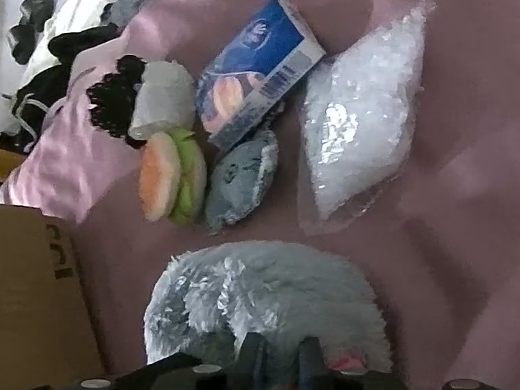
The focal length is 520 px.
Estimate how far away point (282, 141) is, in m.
0.23
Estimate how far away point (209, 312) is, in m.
0.15
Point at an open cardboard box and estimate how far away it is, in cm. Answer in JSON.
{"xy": [7, 300], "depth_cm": 27.1}
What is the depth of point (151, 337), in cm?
16.5
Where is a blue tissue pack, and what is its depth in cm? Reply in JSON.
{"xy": [255, 79], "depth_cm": 22.5}
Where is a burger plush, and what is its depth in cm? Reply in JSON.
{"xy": [172, 176], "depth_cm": 23.2}
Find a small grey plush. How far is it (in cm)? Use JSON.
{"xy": [244, 179], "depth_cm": 22.2}
